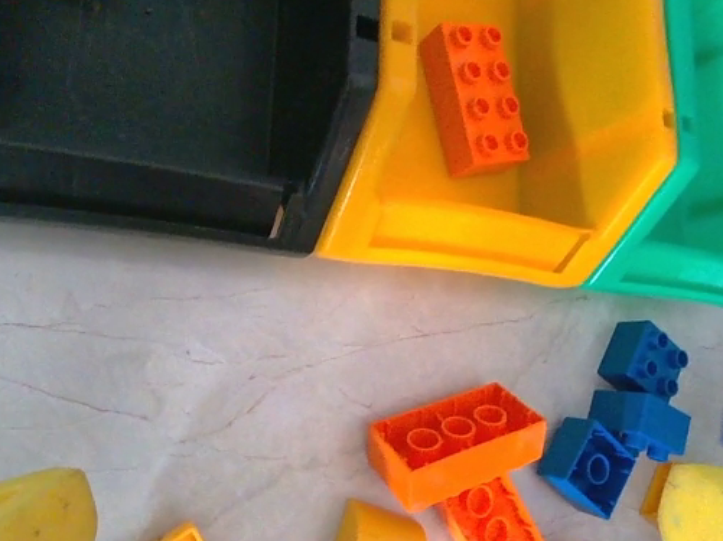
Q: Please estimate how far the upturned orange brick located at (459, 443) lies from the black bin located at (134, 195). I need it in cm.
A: About 14.4 centimetres.
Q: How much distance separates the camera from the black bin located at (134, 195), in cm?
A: 16.9 centimetres, roughly.
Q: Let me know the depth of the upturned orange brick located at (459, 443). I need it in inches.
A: It's 8.4 inches away.
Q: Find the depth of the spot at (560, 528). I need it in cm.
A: I'd say 25.9 centimetres.
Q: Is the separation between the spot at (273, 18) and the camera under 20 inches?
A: Yes.
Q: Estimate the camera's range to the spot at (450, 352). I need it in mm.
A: 248 millimetres, roughly.
